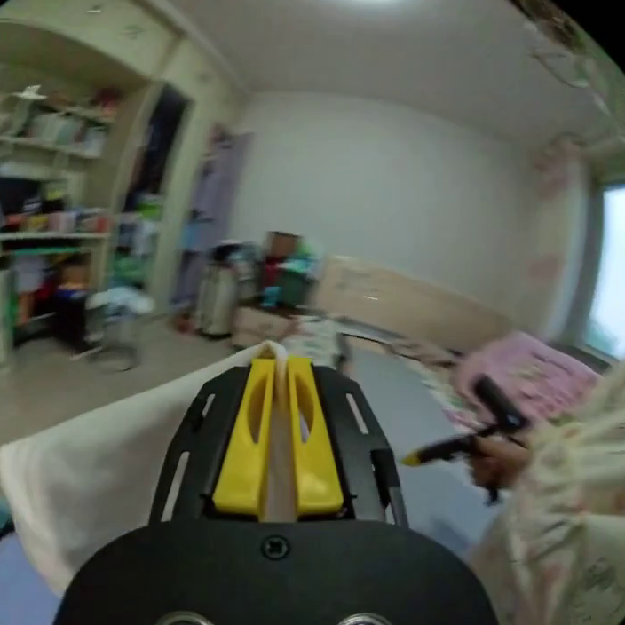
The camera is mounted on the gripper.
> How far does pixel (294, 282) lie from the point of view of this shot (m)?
The depth is 2.193 m.
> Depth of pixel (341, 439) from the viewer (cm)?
About 7.4 cm from the camera.
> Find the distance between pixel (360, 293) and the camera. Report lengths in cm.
Estimated at 240.7 cm.
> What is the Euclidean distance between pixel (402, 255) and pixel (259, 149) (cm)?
They're about 182.1 cm apart.
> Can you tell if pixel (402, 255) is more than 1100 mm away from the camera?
Yes.
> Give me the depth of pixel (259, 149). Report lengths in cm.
It's roughly 233.4 cm from the lens.
